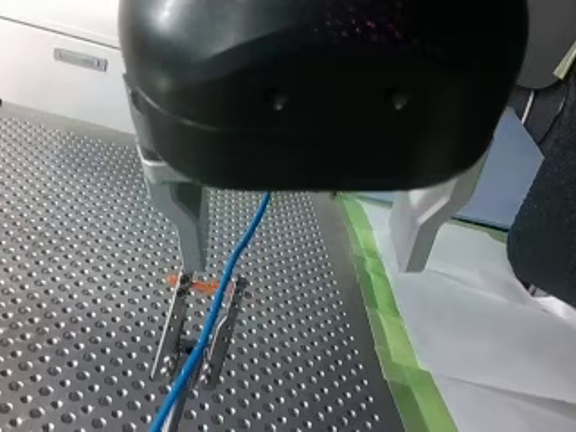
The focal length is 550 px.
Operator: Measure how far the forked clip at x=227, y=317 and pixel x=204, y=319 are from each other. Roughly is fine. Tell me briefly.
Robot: roughly 0.25 m
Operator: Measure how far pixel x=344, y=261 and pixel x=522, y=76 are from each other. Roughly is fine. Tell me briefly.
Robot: roughly 0.85 m
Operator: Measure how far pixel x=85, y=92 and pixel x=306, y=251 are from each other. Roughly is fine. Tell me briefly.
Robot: roughly 0.82 m
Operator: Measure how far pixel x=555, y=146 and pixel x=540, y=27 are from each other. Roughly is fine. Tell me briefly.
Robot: roughly 0.52 m
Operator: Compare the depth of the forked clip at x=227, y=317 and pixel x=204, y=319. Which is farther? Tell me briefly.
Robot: Pixel x=204, y=319 is further.
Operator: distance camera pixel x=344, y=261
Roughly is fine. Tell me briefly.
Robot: 0.68 m or so.
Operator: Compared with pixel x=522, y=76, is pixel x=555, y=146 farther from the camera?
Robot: No.
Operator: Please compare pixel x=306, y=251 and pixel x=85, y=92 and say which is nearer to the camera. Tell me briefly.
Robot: Pixel x=306, y=251 is in front.
